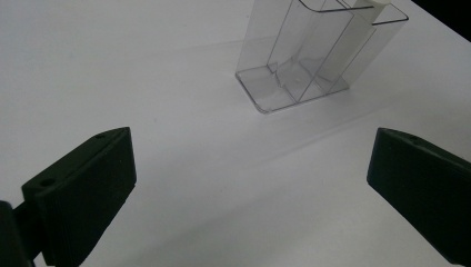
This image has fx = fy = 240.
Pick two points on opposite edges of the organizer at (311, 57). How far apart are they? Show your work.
Actual size: about 13.5 cm
Edge pixels: (239, 56), (377, 56)
Size in the image = 377 - 239 = 138 px
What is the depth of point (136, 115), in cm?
19.4
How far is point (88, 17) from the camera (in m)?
0.25
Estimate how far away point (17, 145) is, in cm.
16.1
